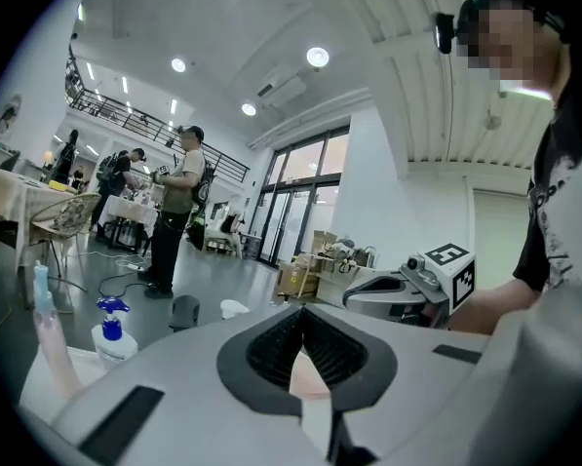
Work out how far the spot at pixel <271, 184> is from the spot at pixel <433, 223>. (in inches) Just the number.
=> 181.9
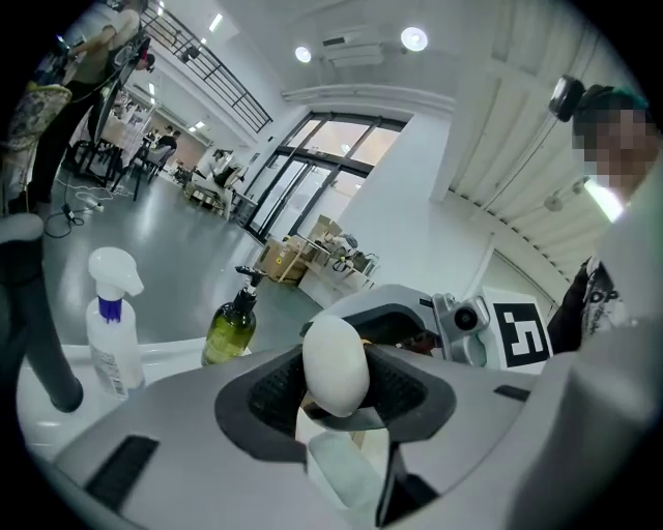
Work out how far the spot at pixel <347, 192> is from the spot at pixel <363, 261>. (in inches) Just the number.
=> 79.8
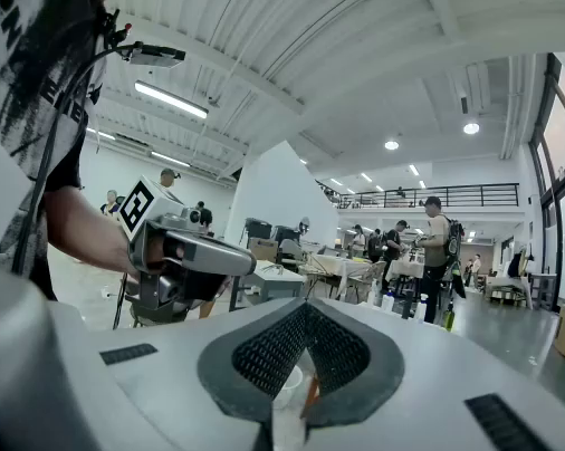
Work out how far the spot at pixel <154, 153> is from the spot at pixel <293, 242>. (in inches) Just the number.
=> 187.7
